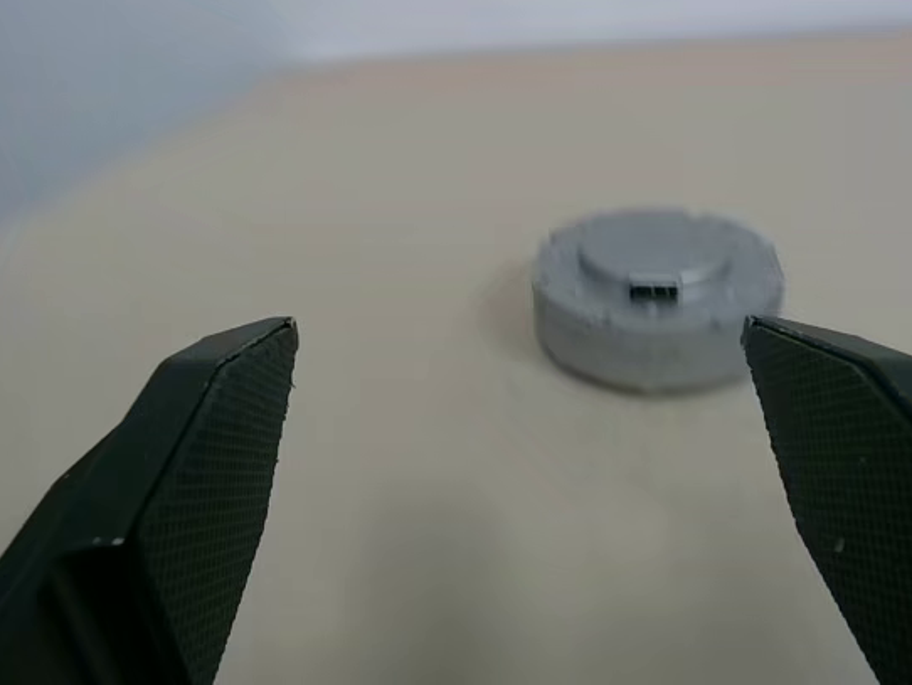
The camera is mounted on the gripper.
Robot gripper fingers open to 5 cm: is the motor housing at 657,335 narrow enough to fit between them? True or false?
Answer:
False
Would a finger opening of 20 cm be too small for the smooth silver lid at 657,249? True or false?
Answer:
False
